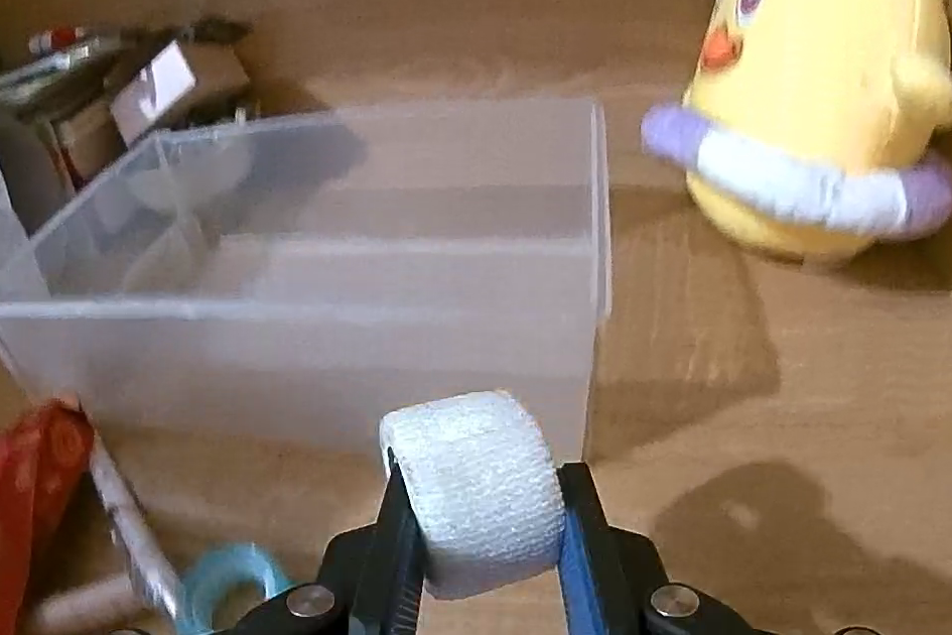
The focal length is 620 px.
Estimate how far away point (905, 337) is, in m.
0.241
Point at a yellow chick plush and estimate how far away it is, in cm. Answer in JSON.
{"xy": [823, 91], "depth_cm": 21.0}
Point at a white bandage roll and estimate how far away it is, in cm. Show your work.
Position in the image: (476, 460)
Edge pixels: (447, 399), (509, 583)
Span in the image = √((509 − 447)² + (583 − 399)²) = 194 px
Physical span ≈ 3.6 cm
Depth = focal length × physical span / span in the image = 620 × 3.6 / 194 = 11.5 cm
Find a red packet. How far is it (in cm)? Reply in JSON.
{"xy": [33, 464], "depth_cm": 18.9}
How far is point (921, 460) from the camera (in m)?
0.191
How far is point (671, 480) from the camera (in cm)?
20.5
